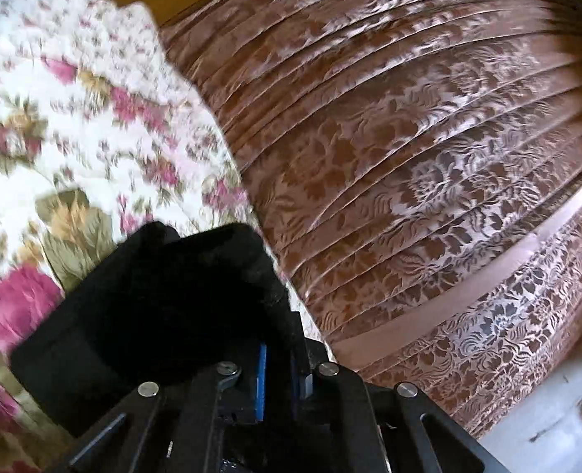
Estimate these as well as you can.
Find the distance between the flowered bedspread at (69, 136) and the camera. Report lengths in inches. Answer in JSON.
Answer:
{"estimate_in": 5.8}
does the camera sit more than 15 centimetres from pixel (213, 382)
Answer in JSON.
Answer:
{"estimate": false}
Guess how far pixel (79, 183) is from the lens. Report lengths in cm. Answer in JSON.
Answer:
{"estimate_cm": 15.2}
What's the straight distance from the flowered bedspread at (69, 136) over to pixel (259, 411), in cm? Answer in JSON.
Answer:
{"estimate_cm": 24.8}
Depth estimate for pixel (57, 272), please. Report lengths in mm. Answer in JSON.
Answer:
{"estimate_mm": 107}
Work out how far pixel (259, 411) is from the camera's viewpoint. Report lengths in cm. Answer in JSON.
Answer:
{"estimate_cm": 6.4}
